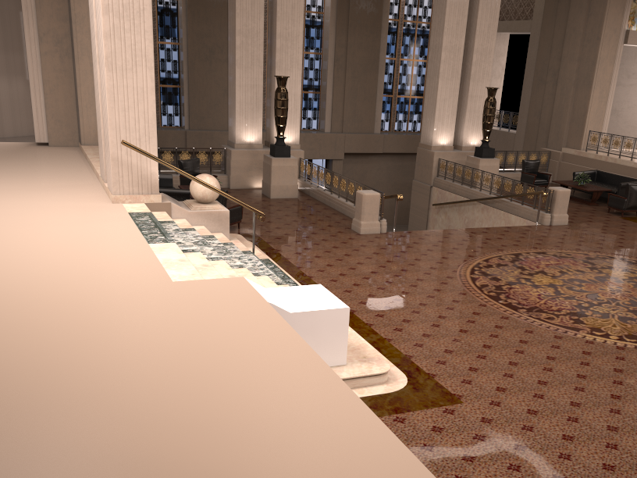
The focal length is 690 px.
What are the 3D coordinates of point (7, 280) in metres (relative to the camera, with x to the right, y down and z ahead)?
(-3.12, 0.43, 7.06)

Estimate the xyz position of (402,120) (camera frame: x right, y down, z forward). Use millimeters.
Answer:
(3329, -4619, 27846)

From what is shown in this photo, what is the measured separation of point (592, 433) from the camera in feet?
21.0

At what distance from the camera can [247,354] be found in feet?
18.2

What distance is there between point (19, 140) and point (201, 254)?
15.6 meters

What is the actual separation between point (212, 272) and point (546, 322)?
184 inches

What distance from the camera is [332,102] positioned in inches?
1021

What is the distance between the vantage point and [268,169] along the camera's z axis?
55.8 ft

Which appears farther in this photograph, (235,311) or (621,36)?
(621,36)

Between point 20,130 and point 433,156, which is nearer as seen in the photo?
point 433,156

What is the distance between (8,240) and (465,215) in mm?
12669

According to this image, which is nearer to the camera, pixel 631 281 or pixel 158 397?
pixel 158 397

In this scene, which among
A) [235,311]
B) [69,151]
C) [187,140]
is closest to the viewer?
[235,311]

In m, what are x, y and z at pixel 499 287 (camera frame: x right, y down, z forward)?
(2.90, 0.77, 10.91)

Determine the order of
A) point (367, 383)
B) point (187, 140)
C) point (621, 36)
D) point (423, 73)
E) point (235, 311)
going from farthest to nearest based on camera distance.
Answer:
1. point (423, 73)
2. point (187, 140)
3. point (621, 36)
4. point (367, 383)
5. point (235, 311)

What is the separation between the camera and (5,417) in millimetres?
4411

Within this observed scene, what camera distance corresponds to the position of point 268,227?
14.0m

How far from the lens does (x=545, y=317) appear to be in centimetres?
964

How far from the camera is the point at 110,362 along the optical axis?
5.30 metres

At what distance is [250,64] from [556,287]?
9958 millimetres

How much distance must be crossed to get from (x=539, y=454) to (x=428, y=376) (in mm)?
1786

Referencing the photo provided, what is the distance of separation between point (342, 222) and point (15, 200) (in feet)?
21.5

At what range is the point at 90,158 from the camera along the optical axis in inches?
562
